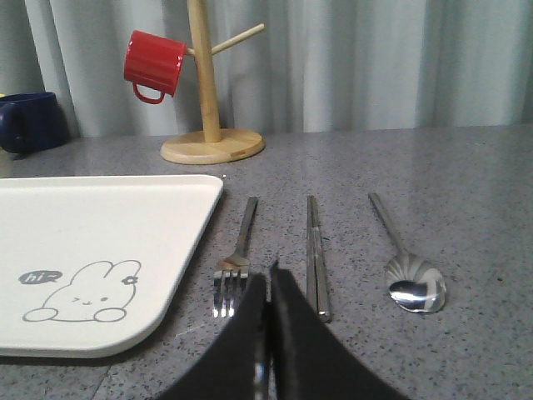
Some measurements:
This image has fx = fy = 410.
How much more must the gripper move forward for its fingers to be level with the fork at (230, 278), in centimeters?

about 13.3 centimeters

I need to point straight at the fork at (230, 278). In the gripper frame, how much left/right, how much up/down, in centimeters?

left 2.6 centimeters; down 7.7 centimeters

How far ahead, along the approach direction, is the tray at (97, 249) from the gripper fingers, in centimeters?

about 20.7 centimeters

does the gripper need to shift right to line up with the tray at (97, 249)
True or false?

false

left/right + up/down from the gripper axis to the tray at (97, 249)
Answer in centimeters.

left 14.4 centimeters; down 9.6 centimeters

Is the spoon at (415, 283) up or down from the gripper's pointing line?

down

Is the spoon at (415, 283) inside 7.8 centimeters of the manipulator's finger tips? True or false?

false

